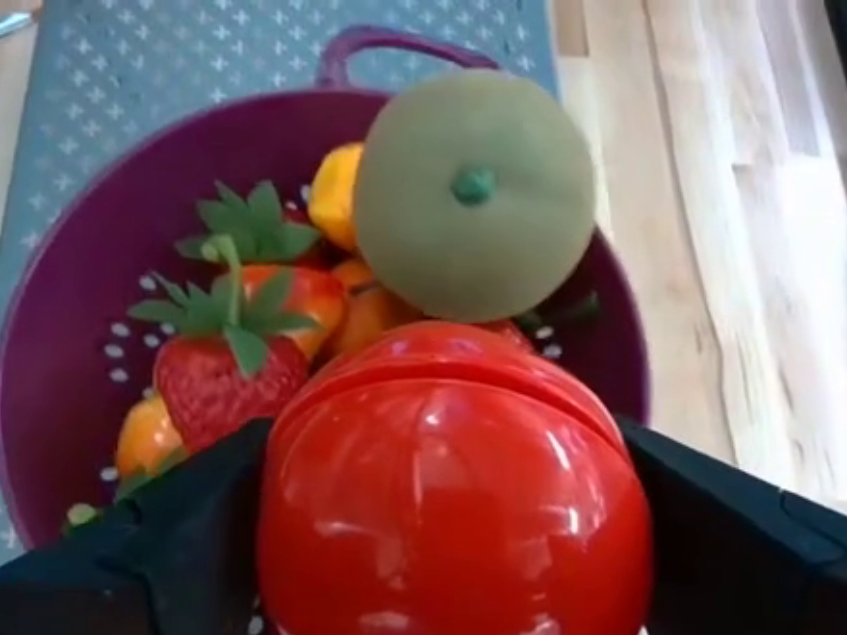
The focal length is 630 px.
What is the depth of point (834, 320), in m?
0.381
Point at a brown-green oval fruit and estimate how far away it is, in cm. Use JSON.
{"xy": [476, 170], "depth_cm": 11.4}
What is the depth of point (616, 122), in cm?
42.2
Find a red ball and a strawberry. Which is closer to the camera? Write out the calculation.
Red ball: pixel (455, 555), depth ~ 7.2 cm
Strawberry: pixel (228, 366), depth ~ 12.9 cm
Compare the depths: 7.2 < 12.9
Answer: red ball
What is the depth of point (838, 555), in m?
0.060
